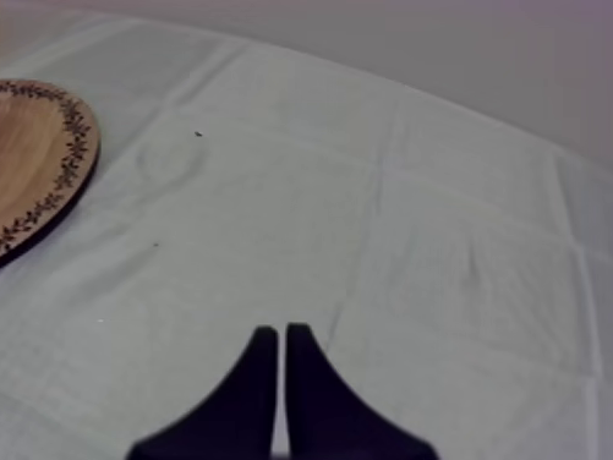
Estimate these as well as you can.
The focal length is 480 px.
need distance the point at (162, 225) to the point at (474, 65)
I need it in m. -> Estimated: 0.437 meters.
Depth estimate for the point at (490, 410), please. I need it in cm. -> That's 29.3 centimeters.
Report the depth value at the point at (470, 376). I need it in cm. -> It's roughly 30.9 centimeters from the lens.
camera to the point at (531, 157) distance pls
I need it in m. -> 0.540 meters from the camera.
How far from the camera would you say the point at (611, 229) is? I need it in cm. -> It's 48.0 centimeters away.
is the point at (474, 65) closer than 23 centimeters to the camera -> No
